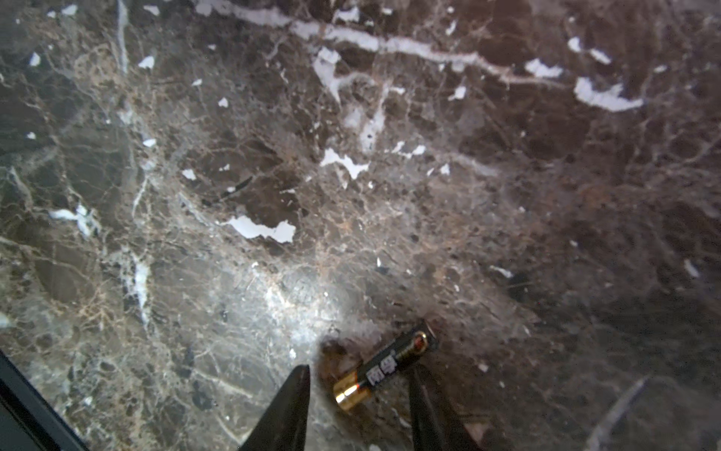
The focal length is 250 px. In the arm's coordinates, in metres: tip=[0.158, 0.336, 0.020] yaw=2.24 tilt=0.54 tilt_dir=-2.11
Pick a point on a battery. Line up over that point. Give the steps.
Battery: at (389, 361)
Going straight down, the gripper lands at: (355, 376)
Error right in the image ≈ 0.013 m
Error up in the image ≈ 0.006 m
Image right, in the arm's axes = (cos(yaw), sin(yaw)) = (cos(2.24), sin(2.24)) = (-0.620, 0.784)
Image up, in the arm's axes = (-sin(yaw), cos(yaw)) = (-0.784, -0.620)
Move = error right × image right + error up × image up = 0.013 × (-0.620, 0.784) + 0.006 × (-0.784, -0.620) = (-0.013, 0.006) m
Goal = tip + move = (0.158, 0.336) + (-0.013, 0.006) = (0.145, 0.342) m
Distance to move = √((-0.013)² + 0.006²) = 0.014 m
Lined up before moving (within 0.02 m)? 0.014 < 0.02, so yes
